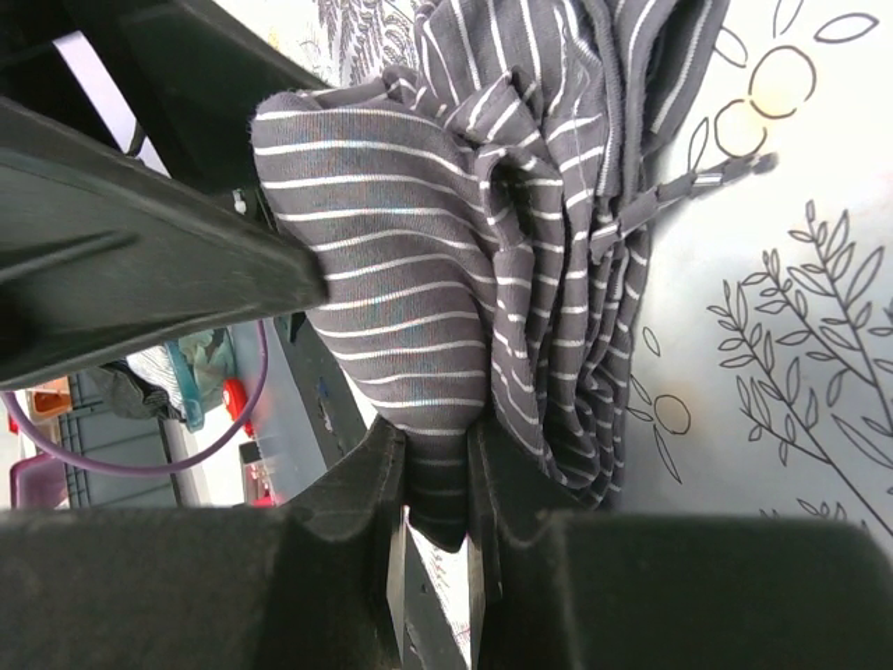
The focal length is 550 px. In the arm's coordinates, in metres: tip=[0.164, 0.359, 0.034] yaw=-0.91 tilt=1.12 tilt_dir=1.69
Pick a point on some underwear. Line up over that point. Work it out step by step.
Underwear: at (405, 278)
Spot straight below the gripper: (504, 394)
Error right in the picture ≈ 0.020 m, ignoring height (the point only appears left of the landing spot because of the viewpoint)
Error up in the picture ≈ 0.045 m
Picture right, in the arm's axes = (cos(yaw), sin(yaw)) = (cos(-0.91), sin(-0.91)) = (0.614, -0.790)
Picture up, in the arm's axes = (-sin(yaw), cos(yaw)) = (0.790, 0.614)
Move = error right × picture right + error up × picture up = 0.020 × (0.614, -0.790) + 0.045 × (0.790, 0.614) = (0.048, 0.012) m
Goal = tip + move = (0.164, 0.359) + (0.048, 0.012) = (0.212, 0.371) m
Length of the move = √(0.048² + 0.012²) = 0.049 m
Already lined up (within 0.02 m)? 0.049 ≥ 0.02, so no
